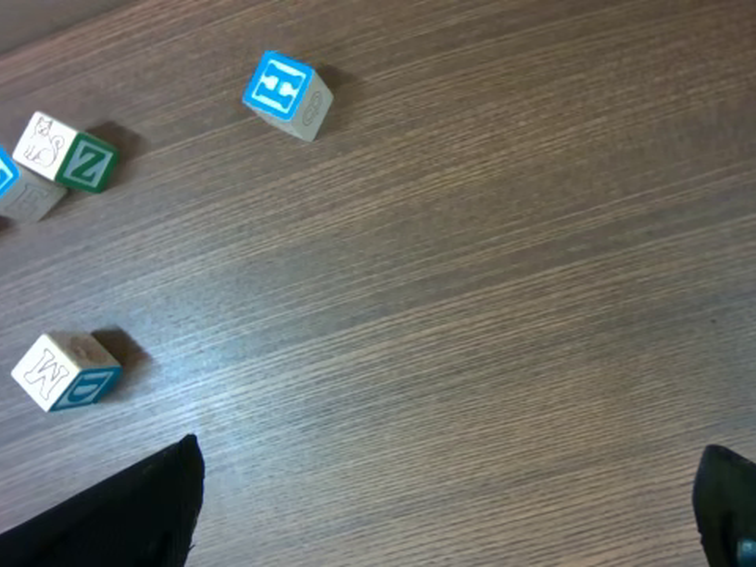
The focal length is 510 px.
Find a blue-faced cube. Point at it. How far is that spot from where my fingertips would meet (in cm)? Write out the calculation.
Where the fingertips would meet: at (447, 469), depth ≈ 9.5 cm
Blue-faced cube: at (287, 95), depth ≈ 25.9 cm
Forward = object depth - fingertip depth = 25.9 - 9.5 = 16.4 cm
Right of the fingertips ≈ -8.2 cm
Down from the fingertips ≈ -13.0 cm
Distance = √(forward² + right² + down²) = √(16.4² + (-8.2)² + (-13.0)²) = 22.5 cm
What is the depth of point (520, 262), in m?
0.267
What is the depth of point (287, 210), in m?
0.285
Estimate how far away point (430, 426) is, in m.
0.263
